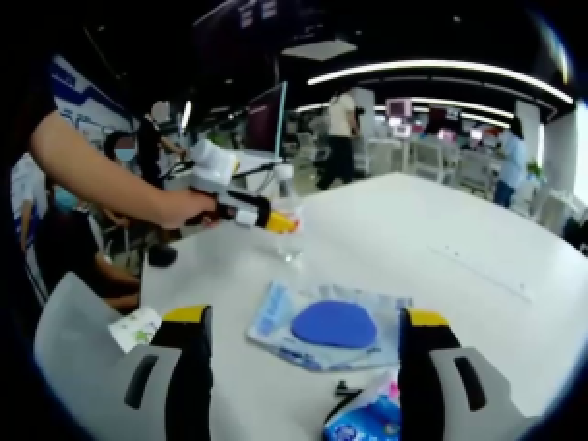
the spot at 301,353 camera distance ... 19.4 centimetres.
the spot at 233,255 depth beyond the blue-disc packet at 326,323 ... 16.7 centimetres.
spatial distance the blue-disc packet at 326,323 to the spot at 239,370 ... 12.9 centimetres.
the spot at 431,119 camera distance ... 232.7 centimetres.
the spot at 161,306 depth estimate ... 25.8 centimetres.
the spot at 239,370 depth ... 17.7 centimetres.
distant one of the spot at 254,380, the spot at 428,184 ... The spot at 428,184.
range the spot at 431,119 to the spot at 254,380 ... 358.9 centimetres.
